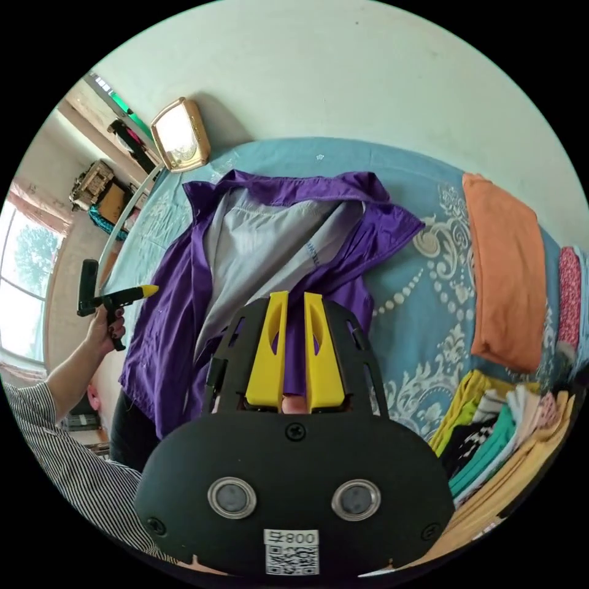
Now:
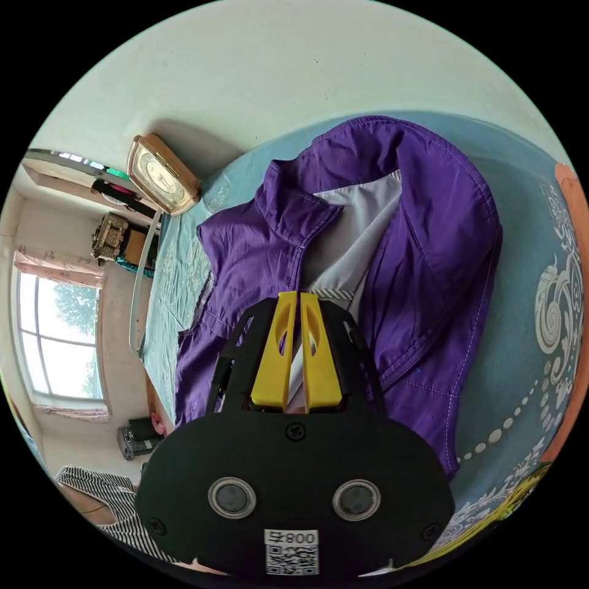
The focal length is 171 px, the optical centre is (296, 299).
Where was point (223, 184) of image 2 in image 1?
[231, 157]
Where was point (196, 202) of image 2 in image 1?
[203, 164]
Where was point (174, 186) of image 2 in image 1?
[188, 147]
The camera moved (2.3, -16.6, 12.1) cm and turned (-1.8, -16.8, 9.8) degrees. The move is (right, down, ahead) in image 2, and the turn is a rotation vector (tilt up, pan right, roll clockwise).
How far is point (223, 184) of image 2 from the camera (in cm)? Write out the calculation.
Match in image 1: (231, 157)
Lens distortion: too large to triangulate
Depth by eye ≈ 34.9 cm
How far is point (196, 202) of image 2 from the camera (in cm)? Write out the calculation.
Match in image 1: (203, 164)
Lens distortion: too large to triangulate
Depth by eye ≈ 41.6 cm
